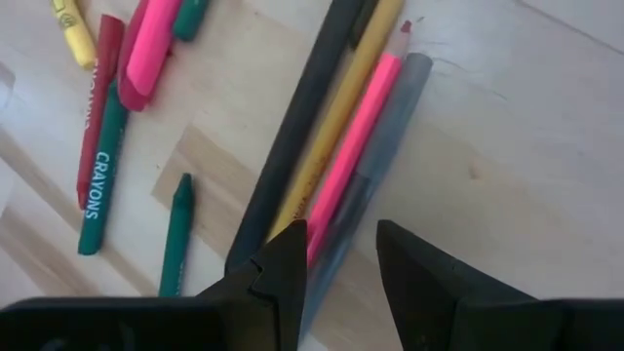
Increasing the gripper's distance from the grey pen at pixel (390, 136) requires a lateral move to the left.
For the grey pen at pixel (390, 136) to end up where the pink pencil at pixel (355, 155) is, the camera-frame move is 12 mm left, 6 mm down and 1 mm forward.
